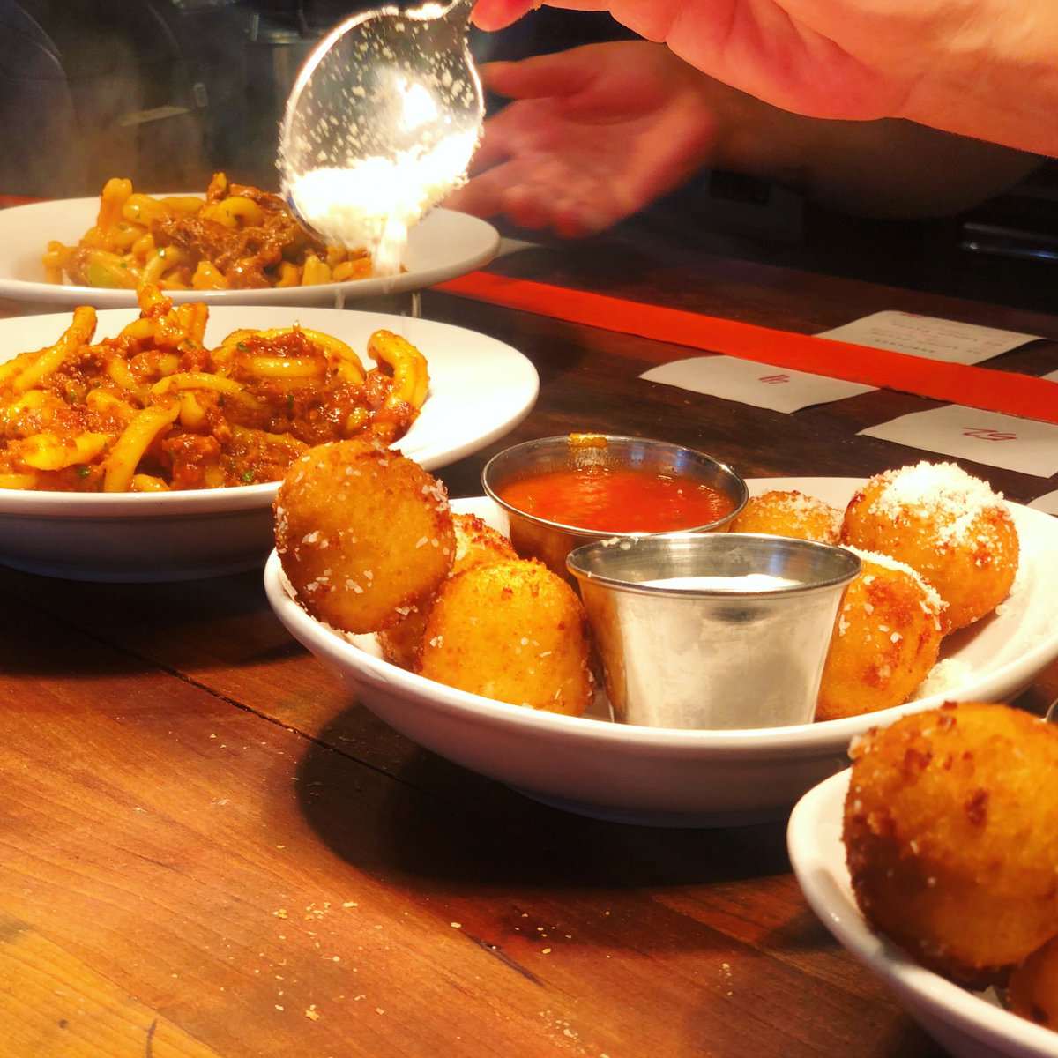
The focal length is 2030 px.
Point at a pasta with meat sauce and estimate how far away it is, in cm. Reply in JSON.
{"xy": [197, 242], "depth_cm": 83.5}
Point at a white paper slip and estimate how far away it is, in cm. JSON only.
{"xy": [753, 382], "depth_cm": 71.9}
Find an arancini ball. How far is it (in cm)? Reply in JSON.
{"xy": [361, 533], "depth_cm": 45.4}
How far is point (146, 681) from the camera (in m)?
0.51
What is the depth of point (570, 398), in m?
0.71
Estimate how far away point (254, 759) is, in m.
0.48
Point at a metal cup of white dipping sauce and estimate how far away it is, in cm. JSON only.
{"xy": [711, 624], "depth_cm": 43.1}
